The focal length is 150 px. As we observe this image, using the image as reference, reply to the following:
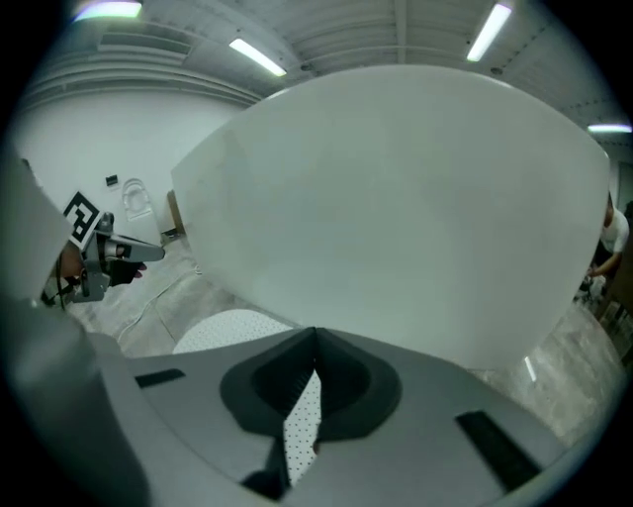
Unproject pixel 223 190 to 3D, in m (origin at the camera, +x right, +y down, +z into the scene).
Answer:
(-0.297, -0.204, 0.401)

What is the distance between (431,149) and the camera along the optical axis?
19.3 centimetres

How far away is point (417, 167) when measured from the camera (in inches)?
8.57

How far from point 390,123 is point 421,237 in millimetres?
224

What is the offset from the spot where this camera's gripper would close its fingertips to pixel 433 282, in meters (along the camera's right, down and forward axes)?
(0.263, 0.006, 0.175)

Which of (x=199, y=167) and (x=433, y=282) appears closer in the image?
(x=433, y=282)

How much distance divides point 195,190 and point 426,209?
0.730m

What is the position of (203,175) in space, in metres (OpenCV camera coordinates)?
(-0.400, -0.280, 0.410)

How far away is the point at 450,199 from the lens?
0.700 feet

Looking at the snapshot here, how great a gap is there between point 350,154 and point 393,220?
0.500ft

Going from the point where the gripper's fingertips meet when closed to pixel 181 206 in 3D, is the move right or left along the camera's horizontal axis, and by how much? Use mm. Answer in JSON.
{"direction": "left", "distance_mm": 643}

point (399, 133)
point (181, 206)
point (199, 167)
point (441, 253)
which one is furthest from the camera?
point (181, 206)

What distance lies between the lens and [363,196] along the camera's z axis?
10.95 inches

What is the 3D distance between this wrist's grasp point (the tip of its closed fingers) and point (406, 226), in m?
0.266

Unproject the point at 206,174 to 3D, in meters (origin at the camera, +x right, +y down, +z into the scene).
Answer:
(-0.380, -0.276, 0.402)

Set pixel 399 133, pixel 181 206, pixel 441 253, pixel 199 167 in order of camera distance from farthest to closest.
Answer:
pixel 181 206 → pixel 199 167 → pixel 441 253 → pixel 399 133

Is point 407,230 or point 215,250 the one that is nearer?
point 407,230

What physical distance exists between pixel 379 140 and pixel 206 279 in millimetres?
966

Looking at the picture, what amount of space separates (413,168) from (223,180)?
0.497 meters

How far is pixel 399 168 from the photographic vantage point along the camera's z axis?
0.761 ft

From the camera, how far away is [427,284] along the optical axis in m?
0.289

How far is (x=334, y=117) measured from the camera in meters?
0.231

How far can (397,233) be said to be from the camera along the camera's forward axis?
0.280 m

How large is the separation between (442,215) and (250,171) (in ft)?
1.486

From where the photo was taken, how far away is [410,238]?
0.891 feet

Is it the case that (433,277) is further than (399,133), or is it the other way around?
(433,277)
